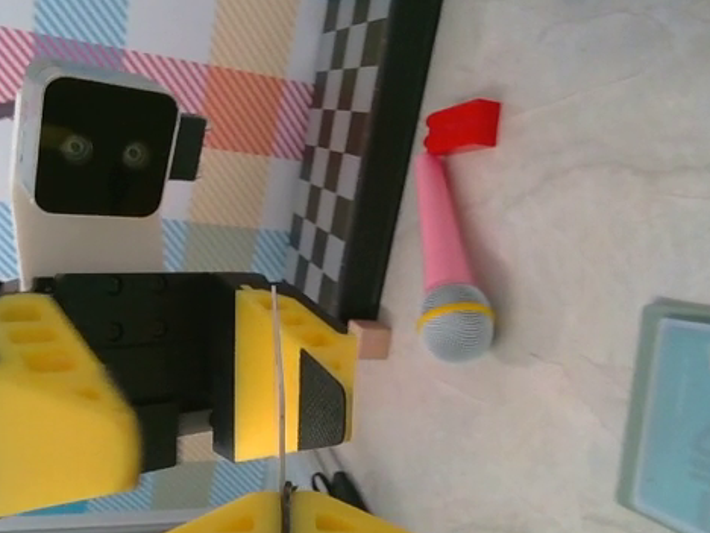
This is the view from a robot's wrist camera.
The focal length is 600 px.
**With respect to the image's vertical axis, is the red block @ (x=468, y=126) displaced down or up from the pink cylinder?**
up

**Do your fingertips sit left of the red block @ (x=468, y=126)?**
Yep

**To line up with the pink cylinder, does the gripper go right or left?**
right

